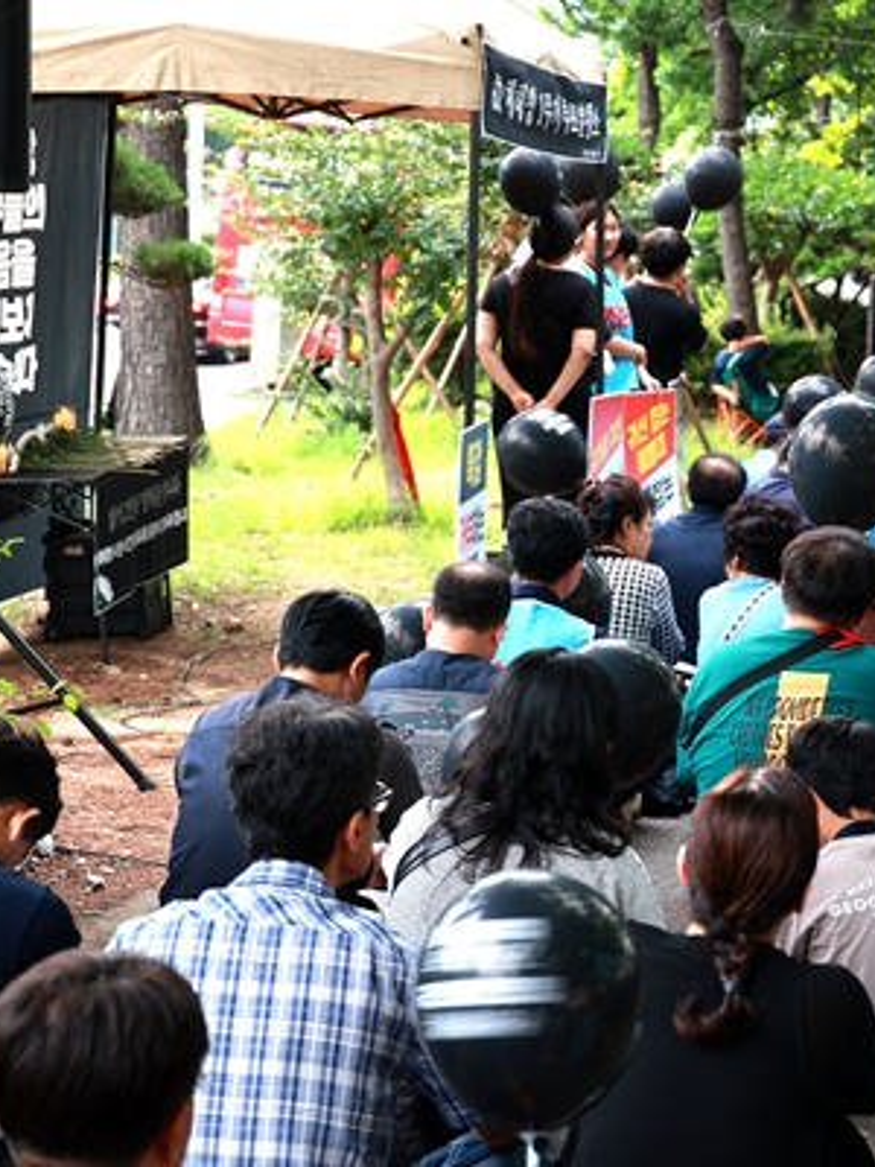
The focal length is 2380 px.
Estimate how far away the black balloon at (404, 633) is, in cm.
751.2
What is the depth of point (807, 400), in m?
12.648
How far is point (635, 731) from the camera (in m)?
5.656
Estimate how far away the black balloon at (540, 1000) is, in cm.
277.5
